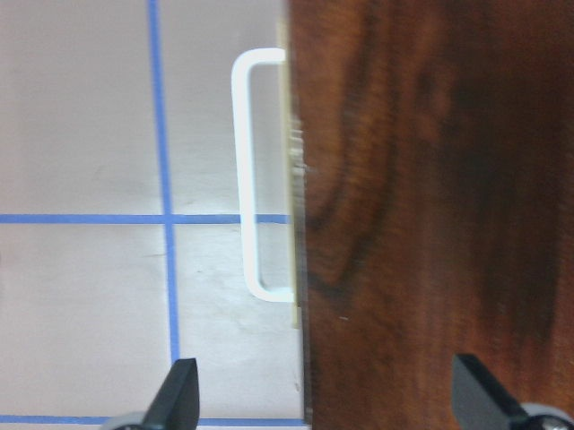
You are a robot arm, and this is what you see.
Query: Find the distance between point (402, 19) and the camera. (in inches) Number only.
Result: 8.7
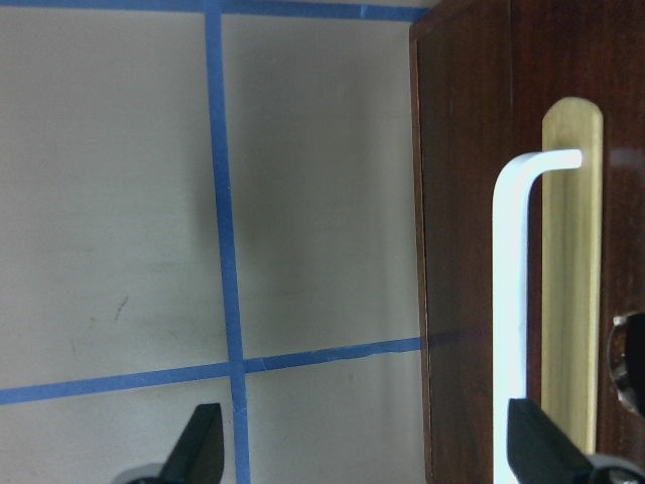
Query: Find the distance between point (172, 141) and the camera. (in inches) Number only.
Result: 11.7
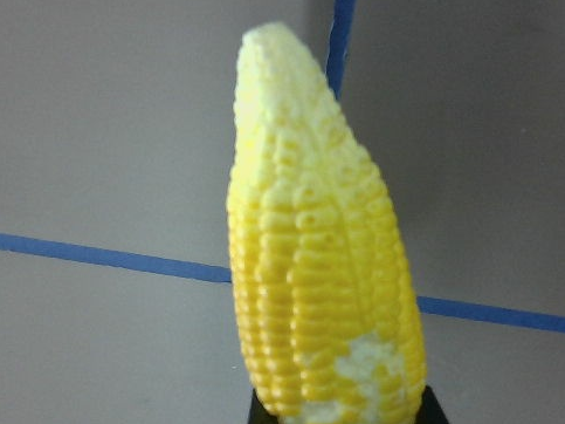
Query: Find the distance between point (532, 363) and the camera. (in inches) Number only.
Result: 12.3
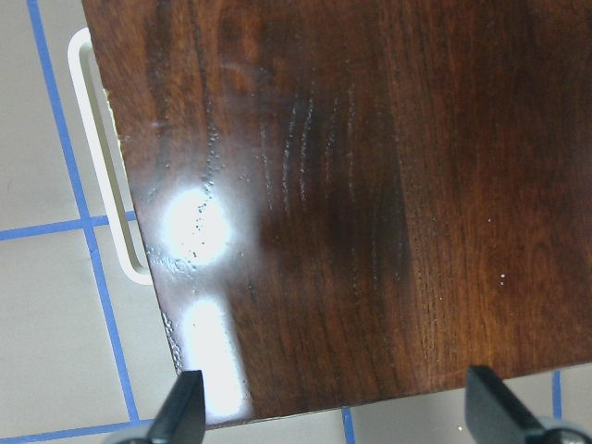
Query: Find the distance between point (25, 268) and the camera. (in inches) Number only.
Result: 18.1
